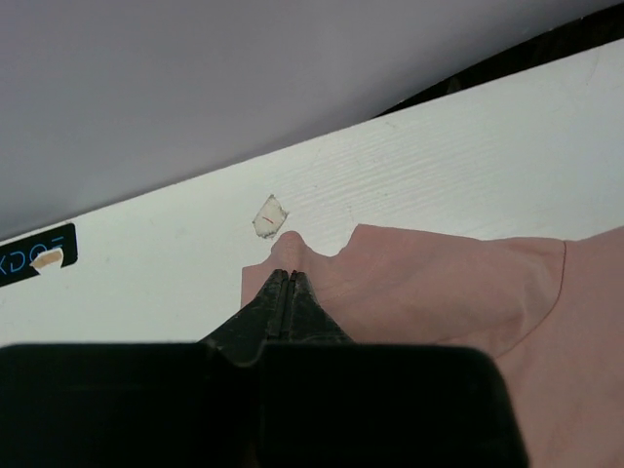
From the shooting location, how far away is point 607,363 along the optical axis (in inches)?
8.17

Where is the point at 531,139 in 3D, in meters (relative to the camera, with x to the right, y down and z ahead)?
(0.156, -0.067, 0.261)

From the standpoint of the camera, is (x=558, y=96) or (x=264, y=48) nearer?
(x=264, y=48)

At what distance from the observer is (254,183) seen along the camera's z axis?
0.286 metres

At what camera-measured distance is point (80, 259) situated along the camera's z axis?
0.965 ft

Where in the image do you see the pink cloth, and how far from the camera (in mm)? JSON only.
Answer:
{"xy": [419, 283], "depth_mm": 238}

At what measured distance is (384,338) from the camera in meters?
0.237

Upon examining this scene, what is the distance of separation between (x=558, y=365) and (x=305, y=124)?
22.4 centimetres

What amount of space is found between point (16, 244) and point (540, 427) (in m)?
0.390

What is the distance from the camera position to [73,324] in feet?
0.922

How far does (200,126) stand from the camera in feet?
0.862

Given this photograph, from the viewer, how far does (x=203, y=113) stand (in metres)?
0.253

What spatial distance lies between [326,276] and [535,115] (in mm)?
185

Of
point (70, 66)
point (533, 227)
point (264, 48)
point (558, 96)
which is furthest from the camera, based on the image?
point (558, 96)

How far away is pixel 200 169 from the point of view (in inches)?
11.69

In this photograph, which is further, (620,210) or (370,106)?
(370,106)

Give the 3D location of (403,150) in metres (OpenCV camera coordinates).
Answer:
(0.071, -0.062, 0.274)

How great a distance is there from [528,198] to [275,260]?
17.3 cm
